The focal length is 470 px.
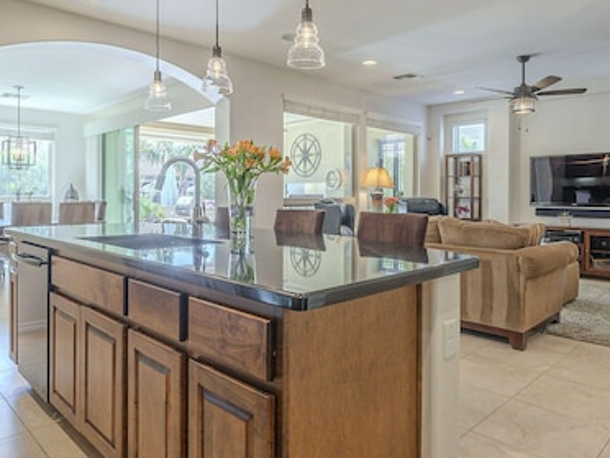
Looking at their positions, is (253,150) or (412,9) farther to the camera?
(412,9)

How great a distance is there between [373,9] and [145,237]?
276 cm

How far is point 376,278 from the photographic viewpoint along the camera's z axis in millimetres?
1250

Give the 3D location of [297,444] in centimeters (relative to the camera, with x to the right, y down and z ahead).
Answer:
(-2, 51, 115)

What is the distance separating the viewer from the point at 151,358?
1559 mm

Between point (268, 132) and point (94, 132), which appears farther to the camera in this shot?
point (94, 132)

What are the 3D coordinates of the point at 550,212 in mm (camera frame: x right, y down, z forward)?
(3678, -255, 6853)

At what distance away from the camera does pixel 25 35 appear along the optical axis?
3790 millimetres

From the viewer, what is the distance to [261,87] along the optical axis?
5.47 metres

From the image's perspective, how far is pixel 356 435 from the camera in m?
1.31

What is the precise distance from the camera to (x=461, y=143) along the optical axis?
7.93m

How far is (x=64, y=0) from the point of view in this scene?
3763 millimetres

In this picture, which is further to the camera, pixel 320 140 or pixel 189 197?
pixel 320 140

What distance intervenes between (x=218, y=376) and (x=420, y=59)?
4.99 m

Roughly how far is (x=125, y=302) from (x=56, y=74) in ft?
17.8

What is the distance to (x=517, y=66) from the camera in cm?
555

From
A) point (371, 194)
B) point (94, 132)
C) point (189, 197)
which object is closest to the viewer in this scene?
point (189, 197)

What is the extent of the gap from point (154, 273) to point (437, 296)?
3.01ft

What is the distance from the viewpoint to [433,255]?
1740 mm

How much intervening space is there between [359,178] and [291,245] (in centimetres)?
495

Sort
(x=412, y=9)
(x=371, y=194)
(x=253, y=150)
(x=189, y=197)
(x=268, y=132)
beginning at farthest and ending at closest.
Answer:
(x=371, y=194), (x=268, y=132), (x=412, y=9), (x=189, y=197), (x=253, y=150)

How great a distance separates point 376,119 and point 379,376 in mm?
6302

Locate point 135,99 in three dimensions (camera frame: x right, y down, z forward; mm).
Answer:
(-2616, -2016, 7180)
